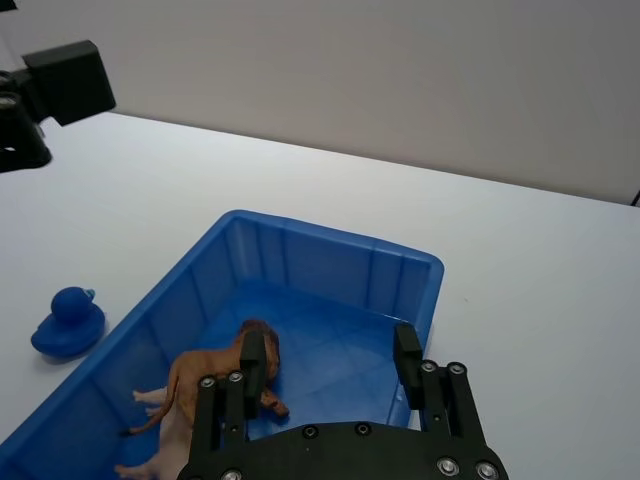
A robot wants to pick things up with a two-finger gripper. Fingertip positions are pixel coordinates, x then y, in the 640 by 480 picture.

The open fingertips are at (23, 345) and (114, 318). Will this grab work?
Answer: Yes

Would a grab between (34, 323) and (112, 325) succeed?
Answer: Yes

